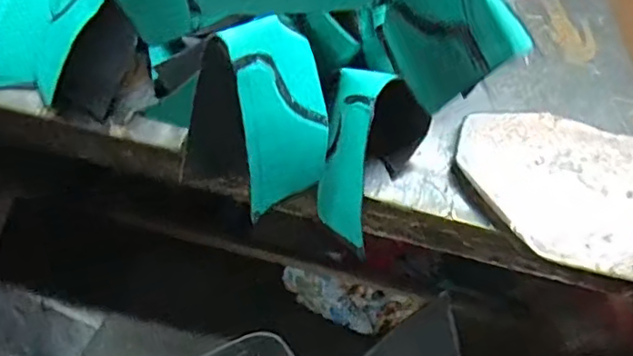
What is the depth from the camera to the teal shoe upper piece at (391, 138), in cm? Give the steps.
Edges: (401, 79), (357, 254)
Actual span across the line of sight ≈ 17.6 cm
Span in pixels = √((401 − 357)² + (254 − 79)²) = 180 px
Focal length ≈ 590 px
Distance = focal length × actual span ÷ span in pixels = 590 × 17.6 ÷ 180 = 57.7 cm
